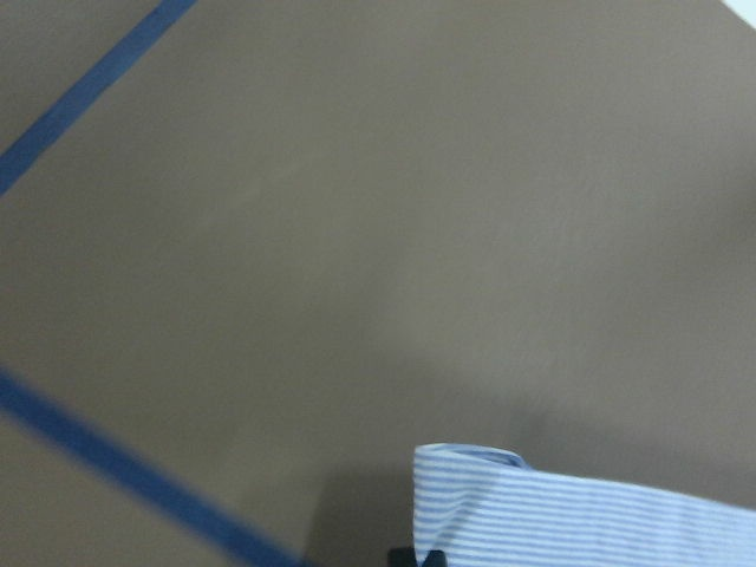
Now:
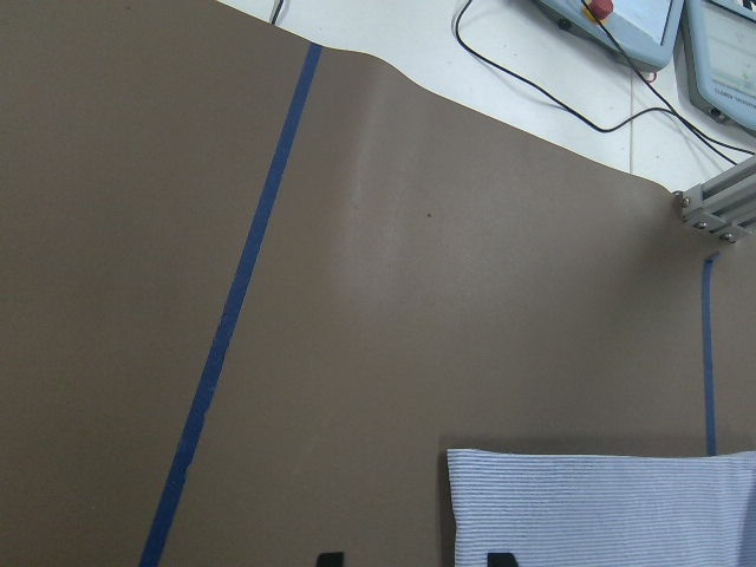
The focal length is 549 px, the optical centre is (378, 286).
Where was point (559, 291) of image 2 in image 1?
[627, 251]
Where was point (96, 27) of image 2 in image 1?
out of view
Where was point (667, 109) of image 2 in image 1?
out of view
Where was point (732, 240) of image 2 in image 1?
out of view
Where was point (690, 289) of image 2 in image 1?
out of view
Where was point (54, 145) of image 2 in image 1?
out of view
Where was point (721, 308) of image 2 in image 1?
out of view
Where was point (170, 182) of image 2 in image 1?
out of view
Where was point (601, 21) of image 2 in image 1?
out of view
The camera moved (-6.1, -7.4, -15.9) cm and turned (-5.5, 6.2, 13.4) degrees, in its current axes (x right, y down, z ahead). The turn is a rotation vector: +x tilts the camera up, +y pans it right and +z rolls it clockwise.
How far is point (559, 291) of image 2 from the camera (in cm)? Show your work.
In image 1: (627, 251)
Lens distortion: small
Without the rotation = (627, 251) rotated by (5.5, -6.2, -13.4) degrees = (542, 152)
Shift in y = 152 - 291 = -139 px
Pixels from centre = 152 - 286 = -134 px
Depth = (focal length * move down - pixels from centre * move ahead) / shift = (549 * (-7.4) - (-134) * (-15.9)) / (-139) = (-4062.6 - 2130.6) / (-139) = -6193.2 / (-139) = 44.6 cm
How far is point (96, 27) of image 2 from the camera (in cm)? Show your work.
In image 1: out of view, so can't triangulate
Depth ~ 38.2 cm
